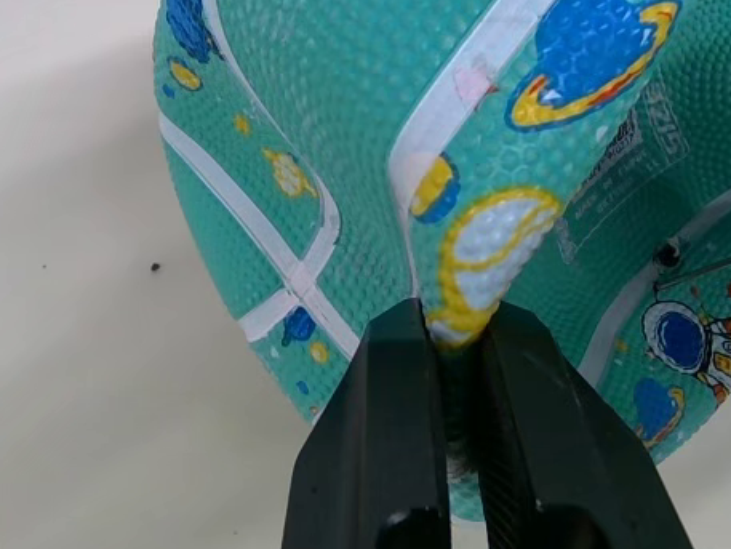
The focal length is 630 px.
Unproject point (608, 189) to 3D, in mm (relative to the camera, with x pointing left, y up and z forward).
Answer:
(-61, 22, 157)

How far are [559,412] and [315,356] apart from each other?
7.1 centimetres

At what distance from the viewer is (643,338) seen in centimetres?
15.3

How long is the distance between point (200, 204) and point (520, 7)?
0.298 feet

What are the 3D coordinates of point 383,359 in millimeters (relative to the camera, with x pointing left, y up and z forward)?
(-2, -9, 72)

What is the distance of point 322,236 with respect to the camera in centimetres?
12.0

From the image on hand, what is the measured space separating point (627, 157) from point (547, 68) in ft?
0.32

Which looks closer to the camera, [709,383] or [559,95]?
[559,95]

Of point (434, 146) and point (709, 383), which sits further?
point (709, 383)

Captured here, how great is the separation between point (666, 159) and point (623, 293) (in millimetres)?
37

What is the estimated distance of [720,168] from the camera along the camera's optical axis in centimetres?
16.1

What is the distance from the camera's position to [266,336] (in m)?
0.14

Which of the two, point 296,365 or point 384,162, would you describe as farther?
point 296,365

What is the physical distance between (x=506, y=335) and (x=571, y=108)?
2.8 centimetres

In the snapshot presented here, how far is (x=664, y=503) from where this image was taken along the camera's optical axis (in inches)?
2.48

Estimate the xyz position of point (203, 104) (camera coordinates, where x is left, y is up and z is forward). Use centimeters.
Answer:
(3.3, 3.5, 12.9)

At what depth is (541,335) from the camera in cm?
7.6

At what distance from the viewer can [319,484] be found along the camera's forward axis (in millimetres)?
66

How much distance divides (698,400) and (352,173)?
10.8 centimetres

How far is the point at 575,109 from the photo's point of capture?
0.07 meters

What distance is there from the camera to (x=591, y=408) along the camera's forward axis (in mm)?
68
